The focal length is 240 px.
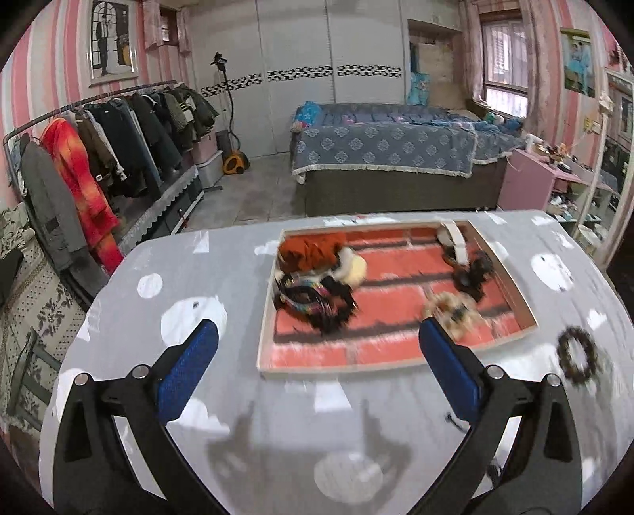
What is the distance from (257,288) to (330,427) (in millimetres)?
213

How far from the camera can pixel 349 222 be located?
0.448 meters

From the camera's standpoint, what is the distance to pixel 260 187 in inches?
98.04

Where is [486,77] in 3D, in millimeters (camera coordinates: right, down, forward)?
(2328, -2405, 2070)

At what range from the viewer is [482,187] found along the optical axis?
1580 millimetres

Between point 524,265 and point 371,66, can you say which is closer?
point 524,265

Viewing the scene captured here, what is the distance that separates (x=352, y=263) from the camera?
302 mm

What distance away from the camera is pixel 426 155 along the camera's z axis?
1.438 m

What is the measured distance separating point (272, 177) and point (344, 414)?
2.703m

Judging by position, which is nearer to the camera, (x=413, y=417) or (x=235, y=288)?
(x=413, y=417)

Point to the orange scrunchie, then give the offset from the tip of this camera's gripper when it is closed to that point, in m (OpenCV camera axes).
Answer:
[314, 249], offset (-0.003, -0.038, 0.184)

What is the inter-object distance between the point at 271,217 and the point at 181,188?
939 mm

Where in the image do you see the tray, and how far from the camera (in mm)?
(397, 363), 203 mm

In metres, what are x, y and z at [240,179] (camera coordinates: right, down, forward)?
(-0.915, -0.875, 2.742)

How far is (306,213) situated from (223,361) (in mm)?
1730

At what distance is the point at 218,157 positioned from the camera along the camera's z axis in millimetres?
2742

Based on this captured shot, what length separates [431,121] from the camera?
209.0 centimetres

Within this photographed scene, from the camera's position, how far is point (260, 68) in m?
2.526
